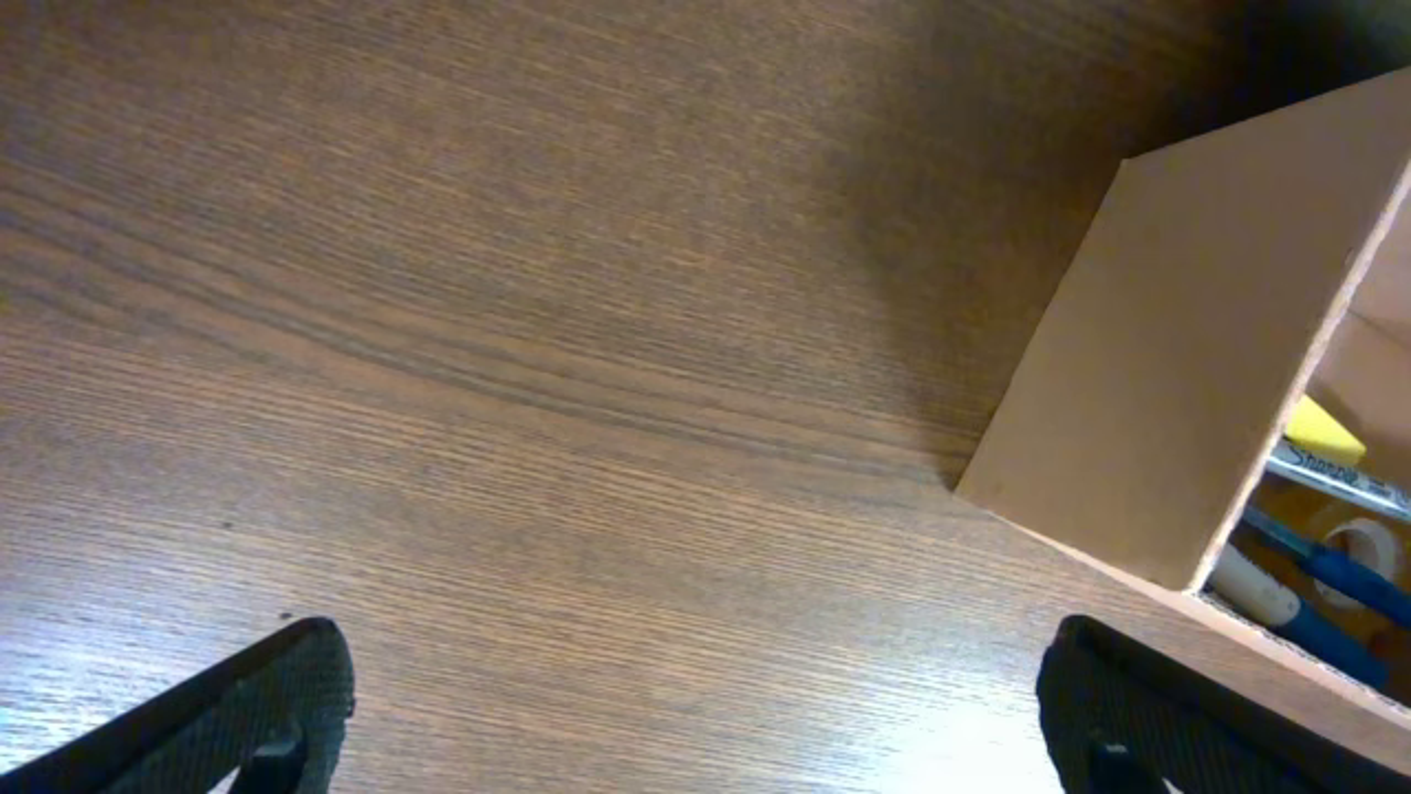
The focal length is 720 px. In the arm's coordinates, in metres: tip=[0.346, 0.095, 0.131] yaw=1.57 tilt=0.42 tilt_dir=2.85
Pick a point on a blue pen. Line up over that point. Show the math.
Blue pen: at (1326, 563)
Going straight down, the gripper lands at: (649, 474)
Offset right in the picture ≈ 0.232 m
Offset up in the picture ≈ -0.030 m
Picture right, in the arm's axes = (cos(yaw), sin(yaw)) = (cos(1.57), sin(1.57)) = (0.001, 1.000)
Picture up, in the arm's axes = (-sin(yaw), cos(yaw)) = (-1.000, 0.001)
Move = offset right × picture right + offset up × picture up = 0.232 × (0.001, 1.000) + (-0.030) × (-1.000, 0.001) = (0.030, 0.232) m
New position = tip + move = (0.346, 0.095) + (0.030, 0.232) = (0.376, 0.327) m
Length of the move = √(0.030² + 0.232²) = 0.234 m
Lined up already (within 0.02 m)? 0.234 ≥ 0.02, so no
